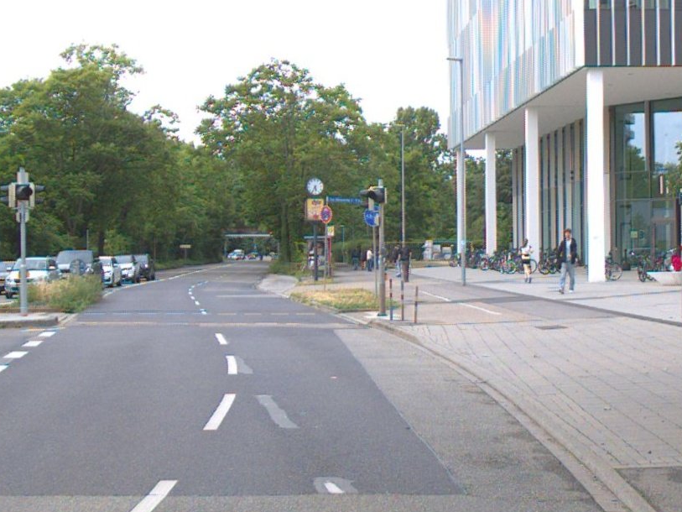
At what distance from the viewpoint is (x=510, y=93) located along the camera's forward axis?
69096 mm

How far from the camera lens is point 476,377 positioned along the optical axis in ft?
56.1

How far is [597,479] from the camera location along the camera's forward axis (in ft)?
30.3

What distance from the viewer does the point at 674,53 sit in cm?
5318

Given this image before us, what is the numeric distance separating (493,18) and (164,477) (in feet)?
219

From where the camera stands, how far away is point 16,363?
19.7 metres

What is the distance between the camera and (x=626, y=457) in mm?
9875

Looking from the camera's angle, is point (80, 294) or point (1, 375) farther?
point (80, 294)

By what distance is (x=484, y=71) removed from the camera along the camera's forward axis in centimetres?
7801

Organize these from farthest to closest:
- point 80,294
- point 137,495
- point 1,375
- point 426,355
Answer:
point 80,294 > point 426,355 > point 1,375 > point 137,495

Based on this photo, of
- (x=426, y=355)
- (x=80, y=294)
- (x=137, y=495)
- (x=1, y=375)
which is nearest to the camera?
(x=137, y=495)

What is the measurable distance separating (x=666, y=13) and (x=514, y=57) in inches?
598

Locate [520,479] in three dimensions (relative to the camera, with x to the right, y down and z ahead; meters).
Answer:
(1.23, 1.45, 9.21)

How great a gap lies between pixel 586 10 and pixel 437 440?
4409 cm

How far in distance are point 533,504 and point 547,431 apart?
3.58 meters

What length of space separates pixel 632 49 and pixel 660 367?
3822 cm

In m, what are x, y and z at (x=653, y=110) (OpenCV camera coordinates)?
(15.39, -6.85, 66.14)

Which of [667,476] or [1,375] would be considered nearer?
[667,476]

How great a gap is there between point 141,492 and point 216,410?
448cm

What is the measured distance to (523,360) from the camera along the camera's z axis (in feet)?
62.8

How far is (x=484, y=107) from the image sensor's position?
78.4 metres

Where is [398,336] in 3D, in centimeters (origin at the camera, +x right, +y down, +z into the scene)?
(110, 145, 2581)
